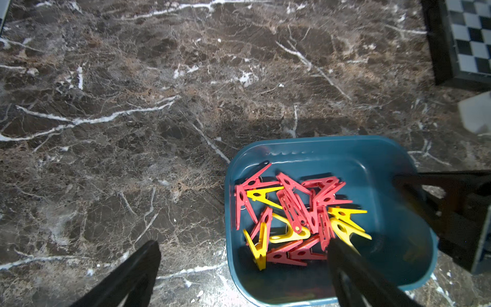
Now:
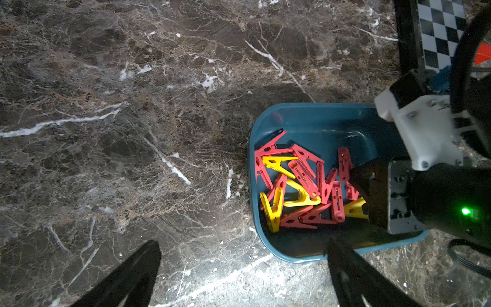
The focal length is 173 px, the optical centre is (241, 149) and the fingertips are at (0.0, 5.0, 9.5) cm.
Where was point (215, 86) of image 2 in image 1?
[250, 81]
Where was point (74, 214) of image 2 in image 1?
[139, 184]
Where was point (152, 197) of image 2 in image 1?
[199, 173]
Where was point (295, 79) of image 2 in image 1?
[323, 73]
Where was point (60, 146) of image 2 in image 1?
[130, 130]
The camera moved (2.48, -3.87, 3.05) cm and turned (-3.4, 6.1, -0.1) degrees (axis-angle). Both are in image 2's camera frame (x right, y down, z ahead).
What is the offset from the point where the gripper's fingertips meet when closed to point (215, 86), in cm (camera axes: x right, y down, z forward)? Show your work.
Match in image 1: (250, 81)
Lens distortion: small
With the camera's turn undone = (250, 81) rotated by (3.4, -6.1, 0.1) degrees = (232, 69)
Disparity in x = 232 - 215 = 17 px
Pixels from centre = 232 - 241 = -9 px
Depth = (focal length * move right - pixels from centre * move ahead) / disparity = (173 * 2.48 - (-9) * 3.05) / 17 = (429.04 - (-27.45)) / 17 = 456.49 / 17 = 26.9 cm
Right of the camera ≈ -4.0 cm
Down from the camera ≈ -9.1 cm
Offset = (right, down, depth) - fingertips = (-4.0, -9.1, 26.9) - (0.0, 5.0, 9.5) = (-4.0, -14.1, 17.4) cm
Would the fingertips close on that exact spot? no
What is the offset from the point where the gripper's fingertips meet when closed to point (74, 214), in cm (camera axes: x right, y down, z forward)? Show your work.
Match in image 1: (139, 184)
Lens distortion: small
With the camera's turn undone = (139, 184) rotated by (3.4, -6.1, 0.1) degrees = (114, 175)
Disparity in x = 114 - 74 = 40 px
Pixels from centre = 114 - 241 = -127 px
Depth = (focal length * move right - pixels from centre * move ahead) / disparity = (173 * 2.48 - (-127) * 3.05) / 40 = (429.04 - (-387.35)) / 40 = 816.39 / 40 = 20.4 cm
Right of the camera ≈ -19.8 cm
Down from the camera ≈ 7.3 cm
Offset = (right, down, depth) - fingertips = (-19.8, 7.3, 20.4) - (0.0, 5.0, 9.5) = (-19.8, 2.3, 10.9) cm
Would the fingertips close on that exact spot? no
